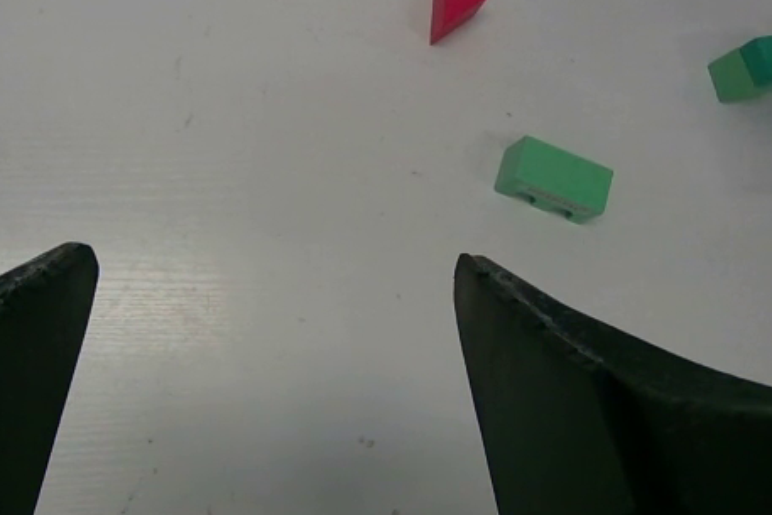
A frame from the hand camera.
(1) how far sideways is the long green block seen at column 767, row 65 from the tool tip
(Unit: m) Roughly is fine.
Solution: right 0.30
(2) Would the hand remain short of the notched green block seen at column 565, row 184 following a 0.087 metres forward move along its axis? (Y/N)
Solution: Y.
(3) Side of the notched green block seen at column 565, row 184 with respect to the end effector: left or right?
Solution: right
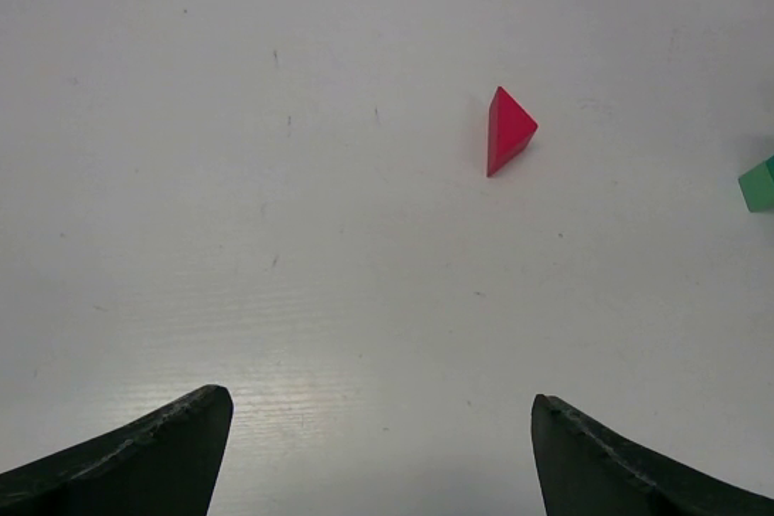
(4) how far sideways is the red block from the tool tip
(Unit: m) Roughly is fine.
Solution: right 0.08
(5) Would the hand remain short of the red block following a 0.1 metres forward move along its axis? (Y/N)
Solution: Y.
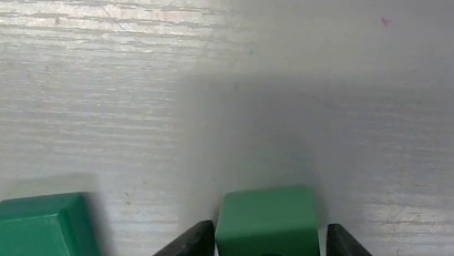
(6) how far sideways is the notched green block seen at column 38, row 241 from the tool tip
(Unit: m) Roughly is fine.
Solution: left 0.07
